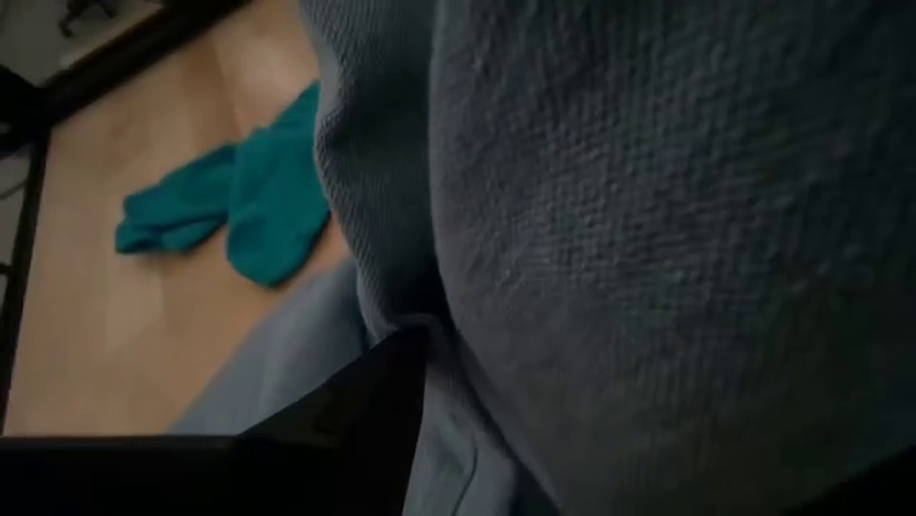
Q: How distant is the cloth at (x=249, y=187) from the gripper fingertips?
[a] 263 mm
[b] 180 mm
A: [a]
